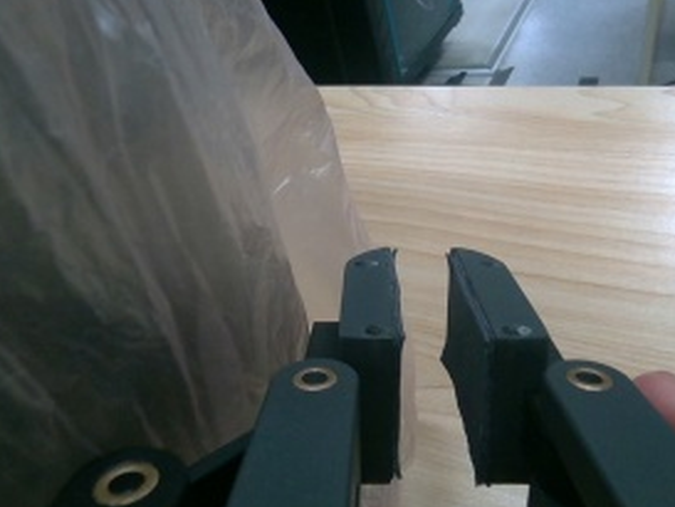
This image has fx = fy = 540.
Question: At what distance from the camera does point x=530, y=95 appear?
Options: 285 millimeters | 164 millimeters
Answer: 285 millimeters

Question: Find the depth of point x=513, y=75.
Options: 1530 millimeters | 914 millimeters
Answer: 1530 millimeters

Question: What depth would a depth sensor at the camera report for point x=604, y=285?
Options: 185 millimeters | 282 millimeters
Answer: 185 millimeters

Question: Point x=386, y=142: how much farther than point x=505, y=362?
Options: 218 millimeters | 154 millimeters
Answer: 218 millimeters

